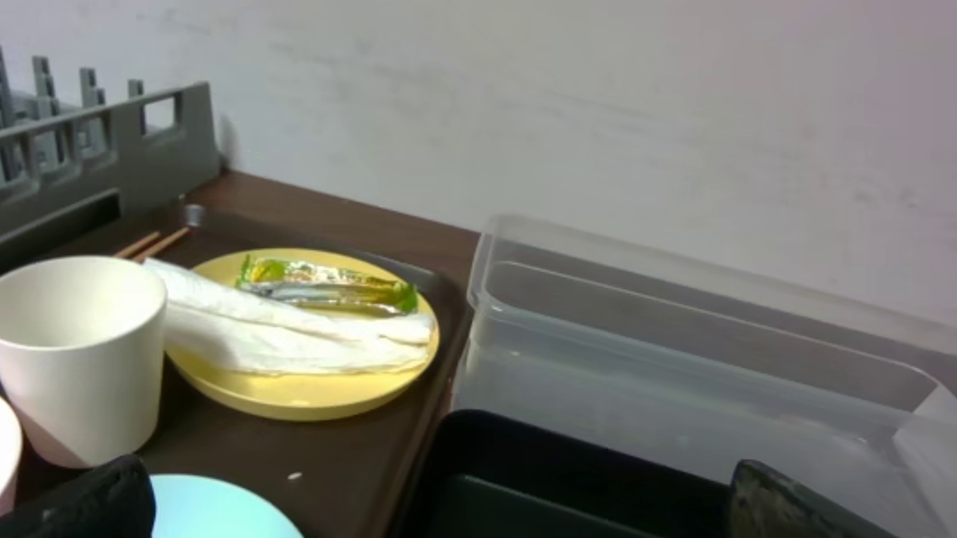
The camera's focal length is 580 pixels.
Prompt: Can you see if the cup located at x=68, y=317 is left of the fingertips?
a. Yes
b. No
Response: a

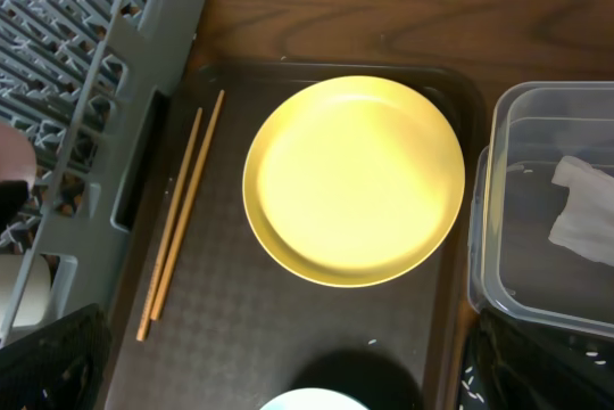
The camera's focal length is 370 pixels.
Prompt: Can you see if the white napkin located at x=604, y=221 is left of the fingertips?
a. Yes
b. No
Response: b

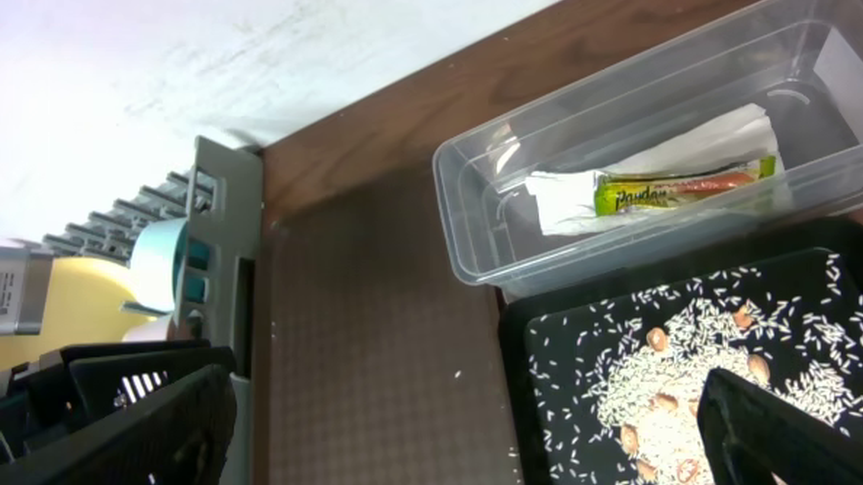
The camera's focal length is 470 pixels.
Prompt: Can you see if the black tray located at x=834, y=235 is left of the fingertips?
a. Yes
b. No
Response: b

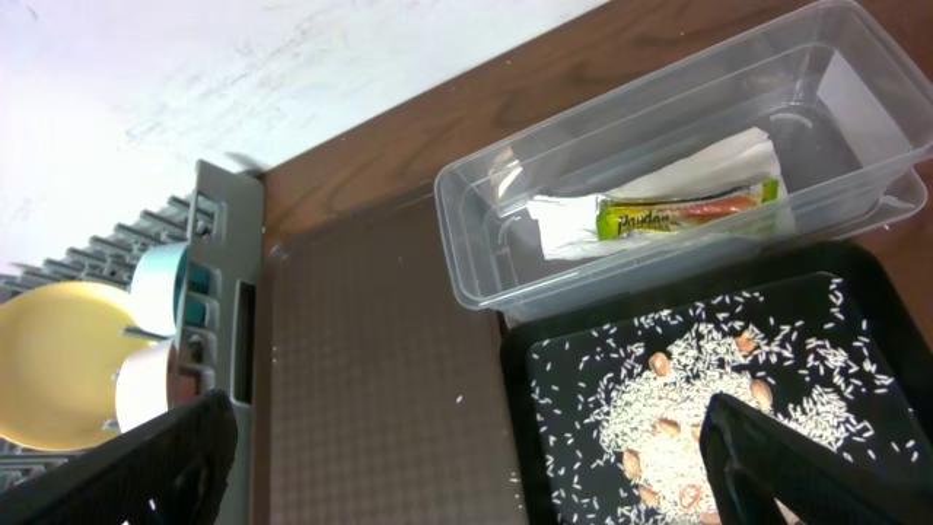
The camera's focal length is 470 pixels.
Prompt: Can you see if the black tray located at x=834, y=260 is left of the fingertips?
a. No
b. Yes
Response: a

